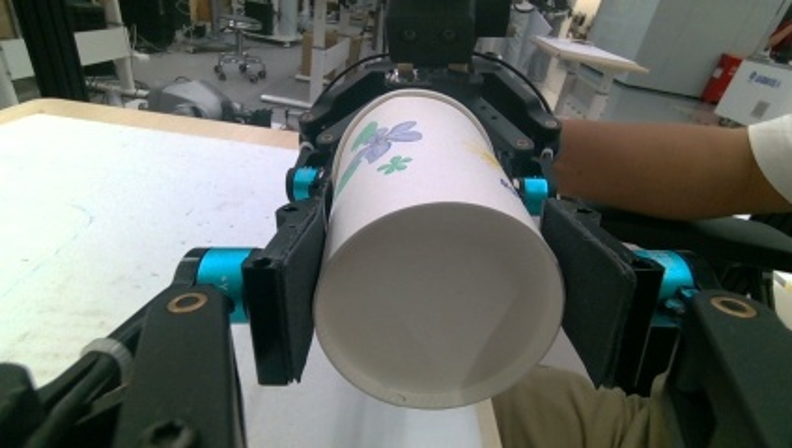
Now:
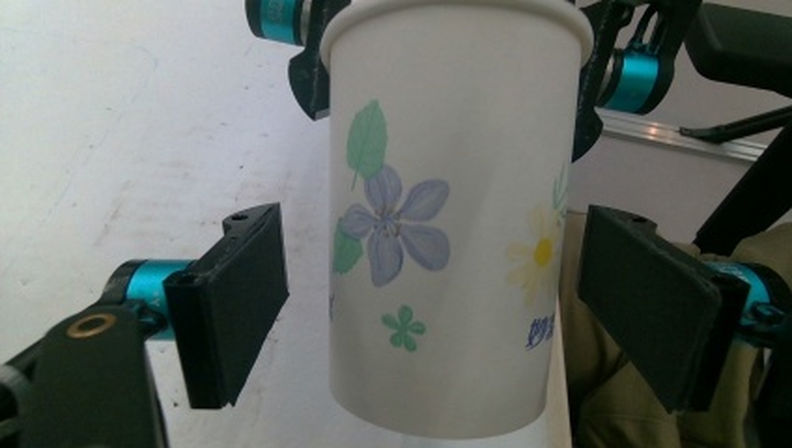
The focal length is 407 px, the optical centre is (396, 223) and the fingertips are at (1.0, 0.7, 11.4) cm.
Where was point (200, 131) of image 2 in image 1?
[127, 281]
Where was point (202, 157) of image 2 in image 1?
[125, 306]
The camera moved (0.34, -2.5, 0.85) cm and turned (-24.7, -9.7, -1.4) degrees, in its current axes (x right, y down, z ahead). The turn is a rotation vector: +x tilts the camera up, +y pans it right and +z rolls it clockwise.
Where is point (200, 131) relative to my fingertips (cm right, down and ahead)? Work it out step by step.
Match in image 1: (127, 281)
Lens distortion: small
Corrected for the turn = (127, 281) rotated by (24.7, 9.7, 1.4) degrees = (211, 99)
Shift in y = 99 - 131 = -32 px
Pixels from centre = 99 - 223 = -124 px
Depth = (focal length * move down - pixels from centre * move ahead) / shift = (407 * (-2.5) - (-124) * 0.85) / (-32) = (-1017.5 - (-105.4)) / (-32) = -912.1 / (-32) = 28.5 cm
Right of the camera = (x - centre x) * depth / focal length = (200 - 396) * 28.5 / 407 = -13.7 cm
Down from the camera = (y - centre y) * depth / focal length = (131 - 223) * 28.5 / 407 = -6.4 cm
From the fingertips = (right, down, depth) - fingertips = (-13.7, -6.4, 28.5) - (1.0, 0.7, 11.4) = (-14.7, -7.1, 17.1) cm
Would the fingertips close on that exact spot? no
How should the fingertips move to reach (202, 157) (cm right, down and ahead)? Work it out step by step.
Match in image 1: (125, 306)
Lens distortion: small
Corrected for the turn = (125, 306) rotated by (24.7, 9.7, 1.4) degrees = (214, 122)
Shift in y = 122 - 157 = -35 px
Pixels from centre = 122 - 223 = -101 px
Depth = (focal length * move down - pixels from centre * move ahead) / shift = (407 * (-2.5) - (-101) * 0.85) / (-35) = (-1017.5 - (-85.85)) / (-35) = -931.65 / (-35) = 26.6 cm
Right of the camera = (x - centre x) * depth / focal length = (202 - 396) * 26.6 / 407 = -12.7 cm
Down from the camera = (y - centre y) * depth / focal length = (157 - 223) * 26.6 / 407 = -4.3 cm
From the fingertips = (right, down, depth) - fingertips = (-12.7, -4.3, 26.6) - (1.0, 0.7, 11.4) = (-13.7, -5.0, 15.2) cm
Would the fingertips close on that exact spot? no
